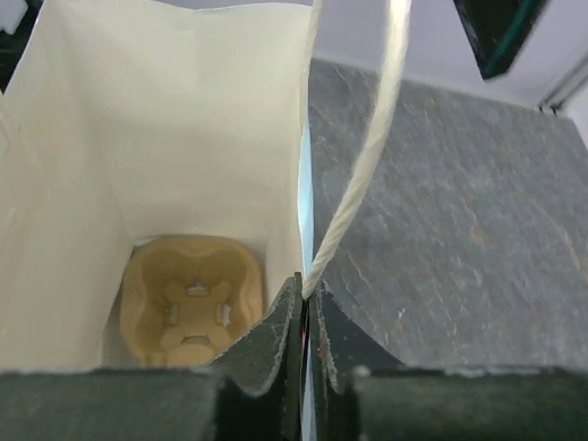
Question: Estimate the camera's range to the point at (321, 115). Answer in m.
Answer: 0.576 m

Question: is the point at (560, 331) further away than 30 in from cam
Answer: No

